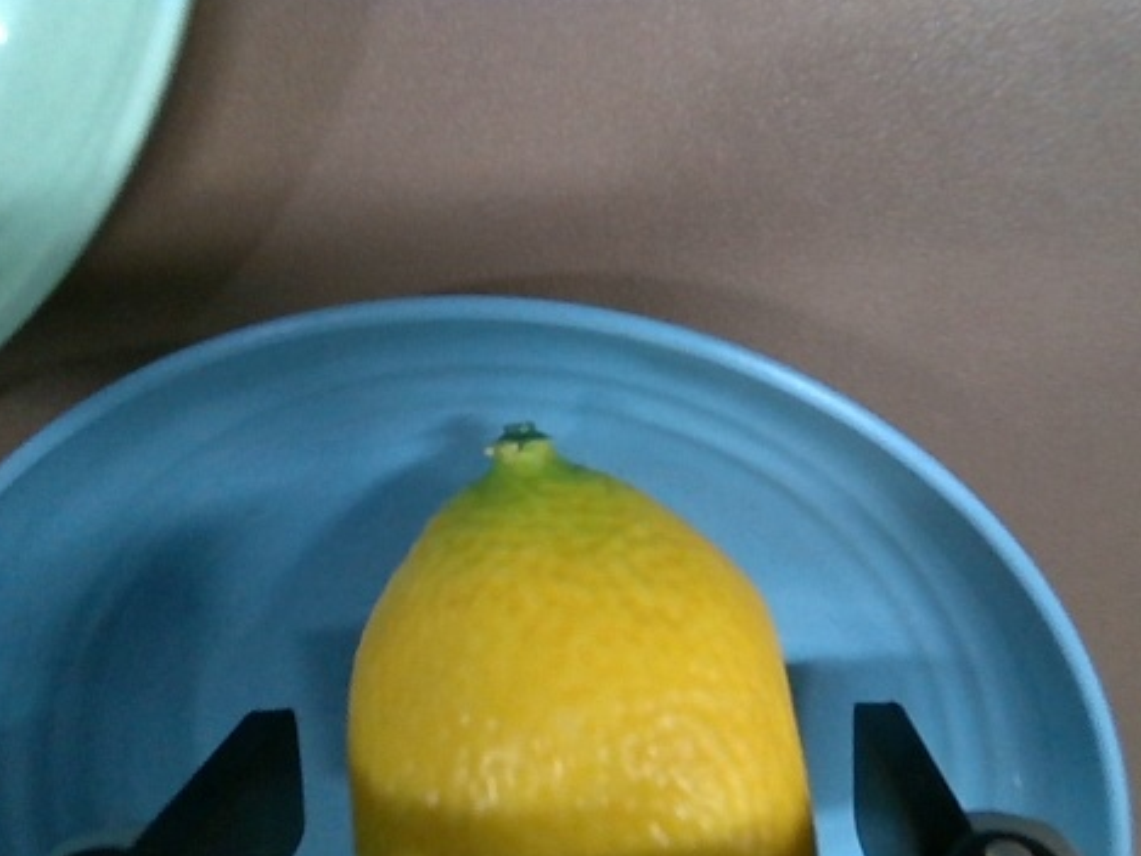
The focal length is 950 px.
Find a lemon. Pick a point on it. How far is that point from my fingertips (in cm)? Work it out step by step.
Where the fingertips would meet: pixel (579, 718), depth ~ 16.4 cm
Lemon: pixel (577, 772), depth ~ 10.1 cm
Forward = object depth - fingertip depth = 10.1 - 16.4 = -6.3 cm
Right of the fingertips ~ 0.4 cm
Down from the fingertips ~ -1.7 cm
Total distance = sqrt(forward**2 + right**2 + down**2) = sqrt((-6.3)**2 + 0.4**2 + (-1.7)**2) = 6.5 cm
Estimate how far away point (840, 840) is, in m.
0.161
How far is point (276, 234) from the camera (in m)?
0.145
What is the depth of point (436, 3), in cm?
13.6
